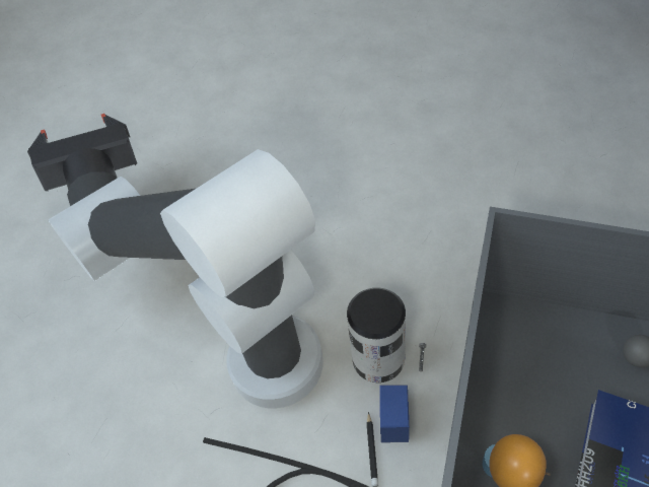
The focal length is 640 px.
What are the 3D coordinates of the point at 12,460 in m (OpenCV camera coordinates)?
(-0.365, 0.254, 0.779)

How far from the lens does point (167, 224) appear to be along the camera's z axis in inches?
21.58

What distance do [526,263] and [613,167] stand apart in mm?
303

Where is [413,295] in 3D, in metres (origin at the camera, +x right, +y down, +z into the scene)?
(0.120, 0.070, 0.859)

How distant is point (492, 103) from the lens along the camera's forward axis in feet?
3.501

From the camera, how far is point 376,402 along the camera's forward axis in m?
0.775

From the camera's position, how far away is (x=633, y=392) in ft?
2.450

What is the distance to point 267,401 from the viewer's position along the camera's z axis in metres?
0.763

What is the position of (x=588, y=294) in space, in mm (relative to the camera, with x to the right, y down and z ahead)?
(334, 65, 791)

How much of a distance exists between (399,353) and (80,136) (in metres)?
0.513

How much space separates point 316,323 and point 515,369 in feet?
0.854

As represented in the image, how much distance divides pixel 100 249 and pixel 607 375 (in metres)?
0.617

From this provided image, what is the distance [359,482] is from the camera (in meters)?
0.717

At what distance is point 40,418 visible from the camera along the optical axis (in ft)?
2.646

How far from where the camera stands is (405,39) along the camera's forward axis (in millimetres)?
1190

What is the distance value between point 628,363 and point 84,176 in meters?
0.708

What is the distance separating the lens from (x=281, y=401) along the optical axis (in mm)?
765

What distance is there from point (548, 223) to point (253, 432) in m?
0.421
